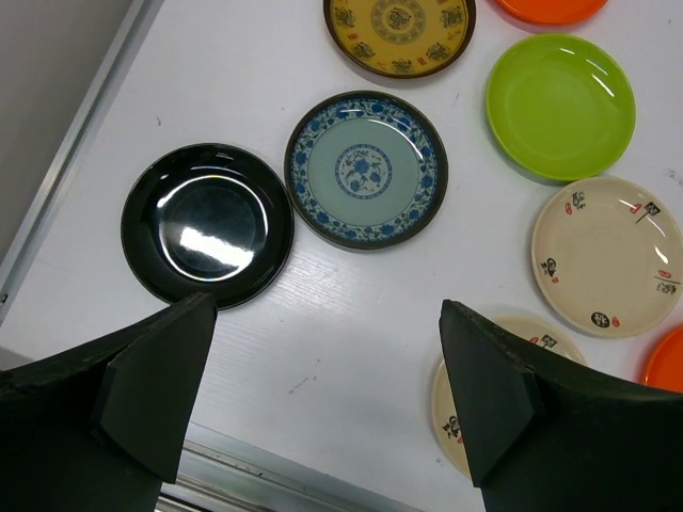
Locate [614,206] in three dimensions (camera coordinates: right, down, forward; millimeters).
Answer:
(269, -53, 409)

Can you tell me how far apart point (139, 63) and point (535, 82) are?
38.9 centimetres

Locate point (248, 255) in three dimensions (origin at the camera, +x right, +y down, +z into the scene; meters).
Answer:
(-0.083, -0.004, 0.374)

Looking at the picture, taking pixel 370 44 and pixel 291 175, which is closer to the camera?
pixel 291 175

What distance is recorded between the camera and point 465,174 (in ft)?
1.326

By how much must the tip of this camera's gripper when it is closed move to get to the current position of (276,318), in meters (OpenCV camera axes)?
(-0.052, 0.036, 0.227)

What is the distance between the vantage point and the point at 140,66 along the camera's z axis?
1.299ft

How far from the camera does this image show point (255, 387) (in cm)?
36.8

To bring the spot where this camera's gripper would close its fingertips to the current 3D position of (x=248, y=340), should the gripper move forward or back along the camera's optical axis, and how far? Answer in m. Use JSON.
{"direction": "forward", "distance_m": 0.223}

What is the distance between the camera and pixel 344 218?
38.7cm

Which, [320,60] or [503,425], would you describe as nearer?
[503,425]

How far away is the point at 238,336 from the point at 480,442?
29.6cm

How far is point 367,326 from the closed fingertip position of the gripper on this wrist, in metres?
0.237

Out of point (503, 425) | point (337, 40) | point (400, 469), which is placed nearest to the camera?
point (503, 425)

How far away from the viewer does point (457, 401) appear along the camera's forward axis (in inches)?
4.95

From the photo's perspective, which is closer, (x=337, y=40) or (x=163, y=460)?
(x=163, y=460)

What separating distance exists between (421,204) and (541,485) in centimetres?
33.1

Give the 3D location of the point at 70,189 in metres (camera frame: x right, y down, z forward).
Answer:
(-0.247, -0.064, 0.378)

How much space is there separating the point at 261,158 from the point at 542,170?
27.0cm

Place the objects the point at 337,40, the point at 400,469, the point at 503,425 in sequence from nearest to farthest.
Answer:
the point at 503,425, the point at 400,469, the point at 337,40

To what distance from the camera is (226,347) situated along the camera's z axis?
1.215ft

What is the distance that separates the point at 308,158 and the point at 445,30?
194 millimetres

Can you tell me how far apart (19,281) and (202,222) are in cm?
16.9

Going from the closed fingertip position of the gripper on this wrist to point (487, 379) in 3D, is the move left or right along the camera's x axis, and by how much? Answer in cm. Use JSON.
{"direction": "right", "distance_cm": 4.1}

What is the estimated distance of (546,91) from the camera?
1.376ft

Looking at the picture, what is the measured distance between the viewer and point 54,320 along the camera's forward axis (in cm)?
36.3

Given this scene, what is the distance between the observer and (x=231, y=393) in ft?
1.200
